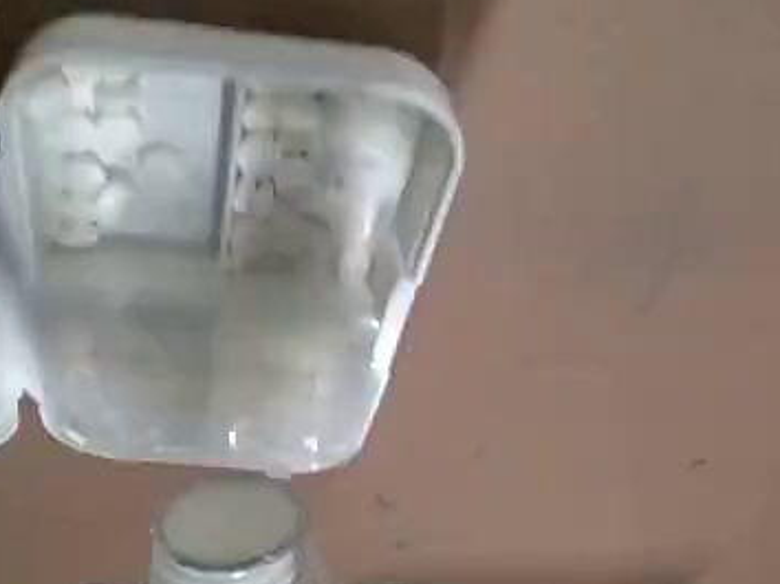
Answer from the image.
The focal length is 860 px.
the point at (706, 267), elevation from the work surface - 0 centimeters
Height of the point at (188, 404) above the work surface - 2 centimeters
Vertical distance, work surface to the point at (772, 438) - 0 centimeters
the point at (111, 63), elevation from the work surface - 2 centimeters
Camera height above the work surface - 13 centimeters
